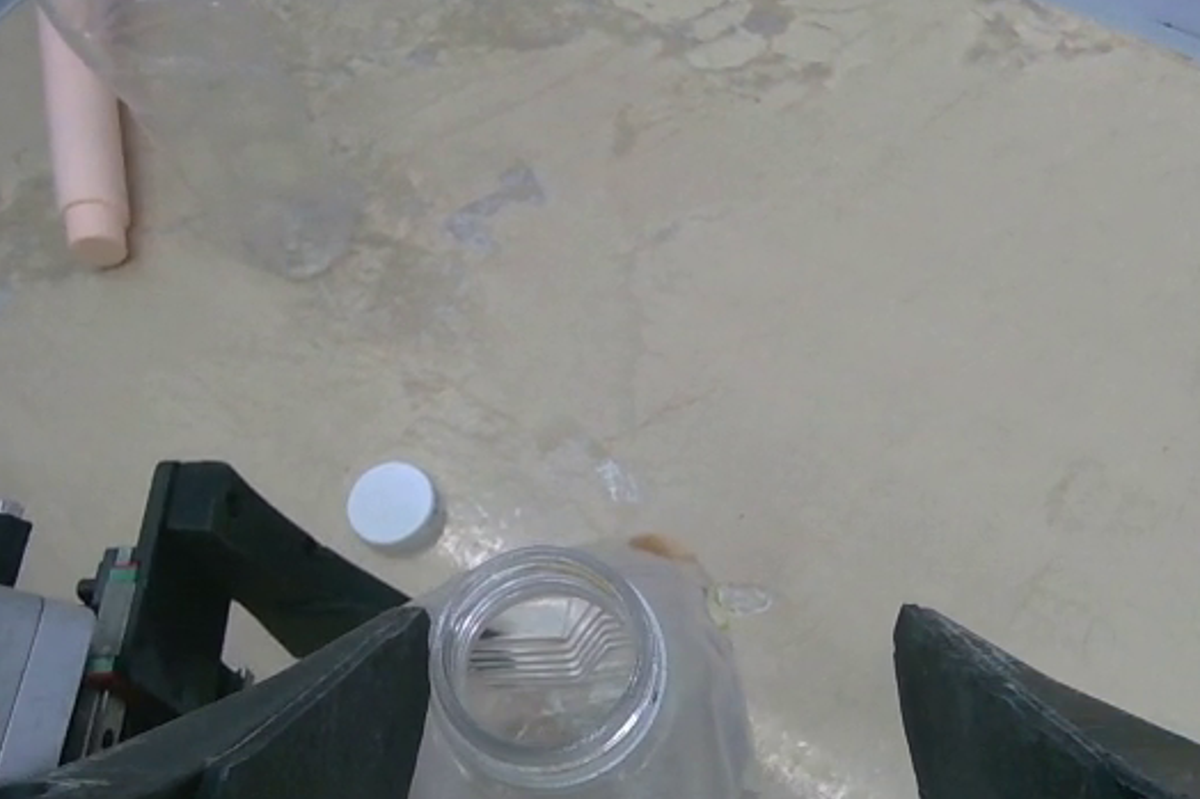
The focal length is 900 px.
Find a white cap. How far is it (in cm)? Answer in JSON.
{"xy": [395, 516], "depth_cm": 39.0}
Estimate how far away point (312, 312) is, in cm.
44.3
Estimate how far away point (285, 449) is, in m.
0.417
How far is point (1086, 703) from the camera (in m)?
0.102
